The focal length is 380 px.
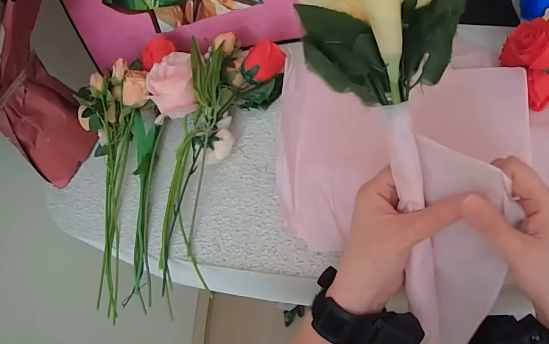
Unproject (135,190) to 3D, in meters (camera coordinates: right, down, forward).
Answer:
(-0.197, 0.026, 0.499)

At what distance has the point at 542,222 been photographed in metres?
0.202

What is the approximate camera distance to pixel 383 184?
0.286 metres

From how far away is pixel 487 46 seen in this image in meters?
0.410

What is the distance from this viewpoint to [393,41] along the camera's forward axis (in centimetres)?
21.2

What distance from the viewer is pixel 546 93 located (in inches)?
13.02

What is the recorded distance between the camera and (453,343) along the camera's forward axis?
304 mm

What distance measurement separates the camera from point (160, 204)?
0.475 metres

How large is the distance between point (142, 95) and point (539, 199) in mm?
466

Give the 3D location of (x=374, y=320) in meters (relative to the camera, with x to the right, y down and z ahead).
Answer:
(0.077, 0.124, 0.285)

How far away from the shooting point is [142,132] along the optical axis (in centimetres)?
49.8

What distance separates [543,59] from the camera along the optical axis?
31.0cm

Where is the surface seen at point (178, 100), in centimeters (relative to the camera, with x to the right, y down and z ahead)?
(-12.5, -8.7, 46.0)
